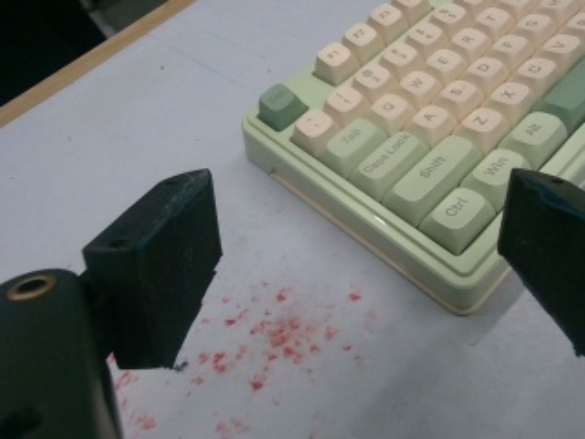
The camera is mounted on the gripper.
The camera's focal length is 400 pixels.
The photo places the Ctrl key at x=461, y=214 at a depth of 5.4 inches.
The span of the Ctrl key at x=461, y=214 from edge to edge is 0.9 inches.
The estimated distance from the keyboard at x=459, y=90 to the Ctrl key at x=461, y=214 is 2.6 inches.
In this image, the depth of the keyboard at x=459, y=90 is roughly 6.8 inches.
